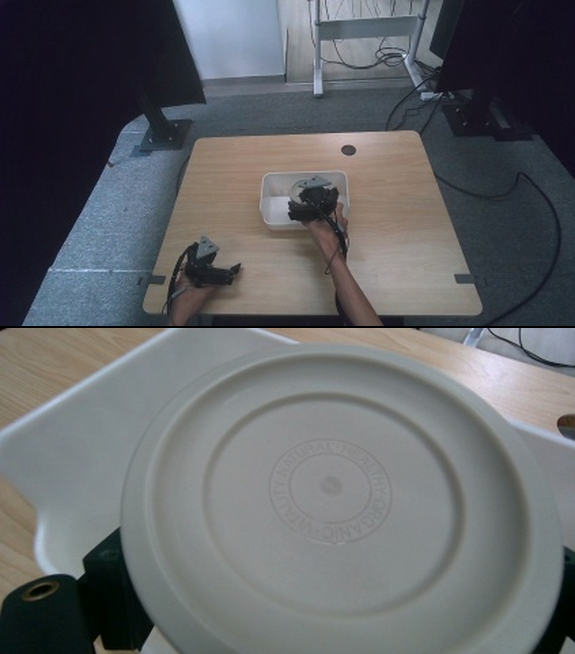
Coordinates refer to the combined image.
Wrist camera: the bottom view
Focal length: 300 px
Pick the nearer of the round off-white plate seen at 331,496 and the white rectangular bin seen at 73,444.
round off-white plate
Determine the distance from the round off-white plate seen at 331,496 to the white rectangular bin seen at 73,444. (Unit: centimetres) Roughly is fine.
12
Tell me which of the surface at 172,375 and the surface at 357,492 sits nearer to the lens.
surface at 357,492
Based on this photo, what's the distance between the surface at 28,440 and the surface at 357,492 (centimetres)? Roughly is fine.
13
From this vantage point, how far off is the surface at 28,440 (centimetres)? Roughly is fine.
11
